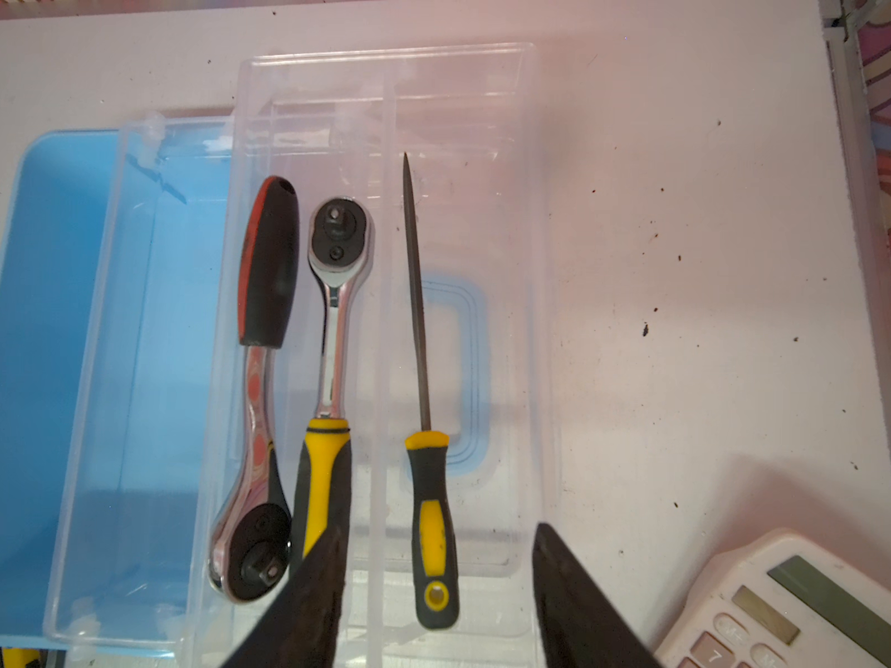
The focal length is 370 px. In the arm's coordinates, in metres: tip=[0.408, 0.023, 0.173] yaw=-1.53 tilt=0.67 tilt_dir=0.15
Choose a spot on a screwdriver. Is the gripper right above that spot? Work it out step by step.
Screwdriver: at (435, 571)
Going straight down, the gripper lands at: (434, 514)
Offset right in the picture ≈ 0.000 m
Offset up in the picture ≈ -0.017 m
Picture right, in the arm's axes = (cos(yaw), sin(yaw)) = (cos(-1.53), sin(-1.53)) = (0.041, -0.999)
Picture up, in the arm's axes = (-sin(yaw), cos(yaw)) = (0.999, 0.041)
Move = offset right * picture right + offset up * picture up = 0.000 * (0.041, -0.999) + (-0.017) * (0.999, 0.041) = (-0.017, -0.001) m
Goal = tip + move = (0.408, 0.023) + (-0.017, -0.001) = (0.391, 0.022) m
Length of the move = sqrt((-0.017)^2 + (-0.001)^2) = 0.017 m
Lined up (within 0.02 m)? 0.017 < 0.02, so yes
